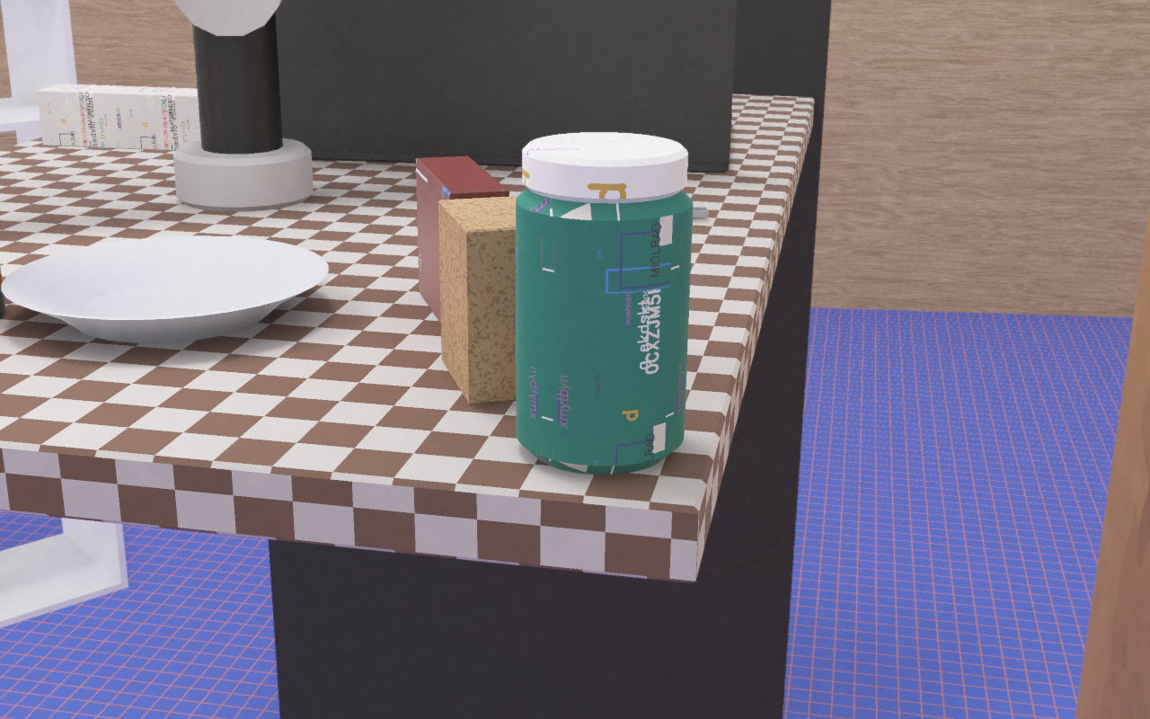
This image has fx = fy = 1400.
From the viewpoint of this photo, the box at x=119, y=117 is 1110 millimeters away.
In this image, the depth of the surface at x=821, y=180 is roughly 3860 millimeters.
The jar at x=602, y=300 has a depth from the camera of 486 millimeters.
The depth of the plate at x=165, y=286 is 730 millimeters.
The depth of the laptop at x=503, y=75 is 1028 millimeters.
